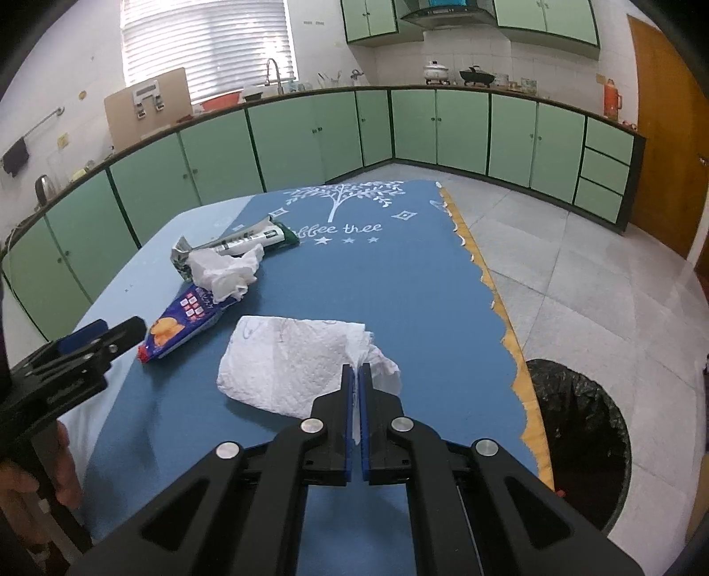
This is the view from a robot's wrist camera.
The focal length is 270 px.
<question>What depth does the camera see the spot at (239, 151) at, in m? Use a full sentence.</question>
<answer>From the lens, the spot at (239, 151) is about 1.358m away.</answer>
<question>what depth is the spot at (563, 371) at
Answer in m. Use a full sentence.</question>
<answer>The distance between the lens and the spot at (563, 371) is 0.347m.</answer>
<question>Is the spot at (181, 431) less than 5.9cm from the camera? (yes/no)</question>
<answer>no</answer>
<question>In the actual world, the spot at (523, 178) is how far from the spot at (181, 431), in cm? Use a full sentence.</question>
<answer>distance from the spot at (523, 178) to the spot at (181, 431) is roughly 227.2cm</answer>
